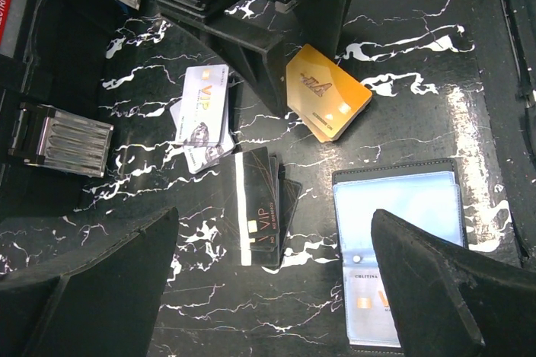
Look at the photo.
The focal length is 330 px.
My fingers vs the silver VIP card located at (199, 132): how far apart, left to right in m? Leave out the unit. Positive means right.
-0.080
Looking down the gripper's axis, how far ahead of the tips is the silver VIP card located at (199, 132) in m? Leave out the unit.
0.176
